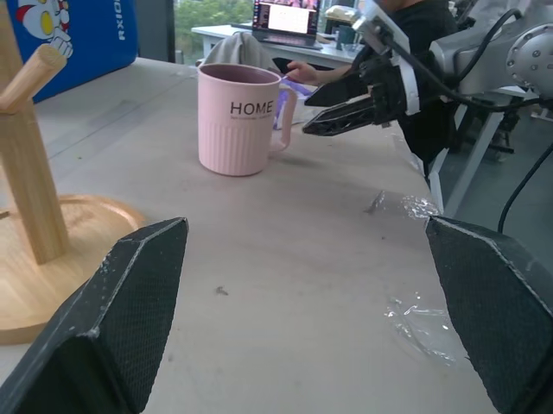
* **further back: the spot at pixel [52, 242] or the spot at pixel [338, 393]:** the spot at pixel [52, 242]
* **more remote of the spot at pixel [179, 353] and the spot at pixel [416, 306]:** the spot at pixel [416, 306]
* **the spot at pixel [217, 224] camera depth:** 27.5 cm
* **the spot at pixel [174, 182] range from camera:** 32.0 cm
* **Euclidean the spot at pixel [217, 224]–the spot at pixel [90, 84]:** 40.9 cm
